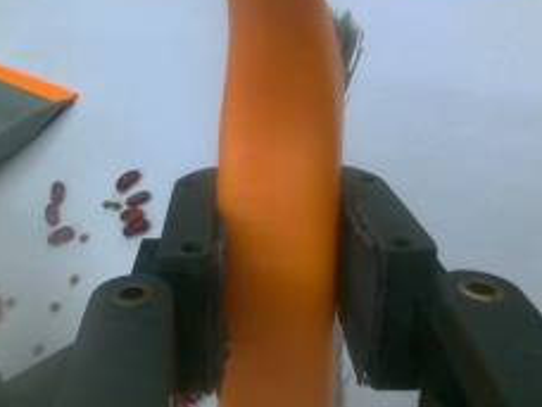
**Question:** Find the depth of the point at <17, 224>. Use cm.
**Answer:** 30.6 cm

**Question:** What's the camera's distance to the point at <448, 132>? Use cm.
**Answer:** 26.3 cm

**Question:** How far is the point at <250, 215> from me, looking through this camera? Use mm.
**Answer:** 88 mm

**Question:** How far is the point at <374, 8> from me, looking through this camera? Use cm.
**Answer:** 32.7 cm

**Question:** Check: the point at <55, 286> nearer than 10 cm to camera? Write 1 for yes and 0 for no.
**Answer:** 0

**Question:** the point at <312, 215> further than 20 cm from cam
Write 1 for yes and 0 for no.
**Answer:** 0

